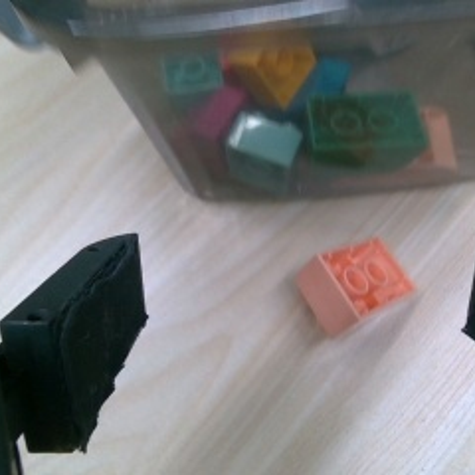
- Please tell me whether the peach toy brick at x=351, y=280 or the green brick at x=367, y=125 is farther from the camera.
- The peach toy brick
